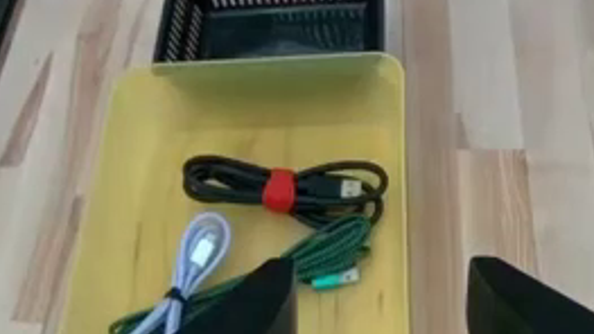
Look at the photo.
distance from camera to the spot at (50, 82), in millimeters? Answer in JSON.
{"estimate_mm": 571}

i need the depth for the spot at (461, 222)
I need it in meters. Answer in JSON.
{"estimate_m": 0.457}

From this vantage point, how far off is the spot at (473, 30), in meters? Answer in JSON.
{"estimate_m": 0.533}

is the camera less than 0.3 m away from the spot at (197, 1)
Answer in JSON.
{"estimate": false}

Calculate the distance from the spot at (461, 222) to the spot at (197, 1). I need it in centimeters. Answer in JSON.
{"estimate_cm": 26.3}

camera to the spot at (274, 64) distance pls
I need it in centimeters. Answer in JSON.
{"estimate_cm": 46.4}

